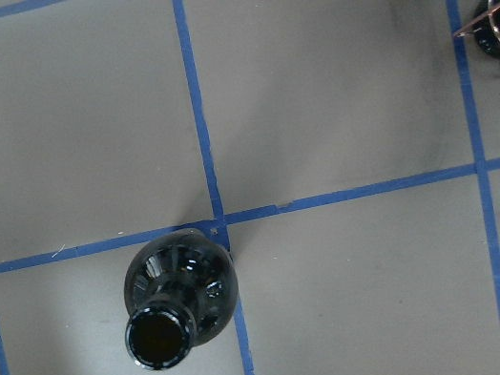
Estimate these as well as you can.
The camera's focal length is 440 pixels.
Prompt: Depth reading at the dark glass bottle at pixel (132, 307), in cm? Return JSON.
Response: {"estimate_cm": 27.1}

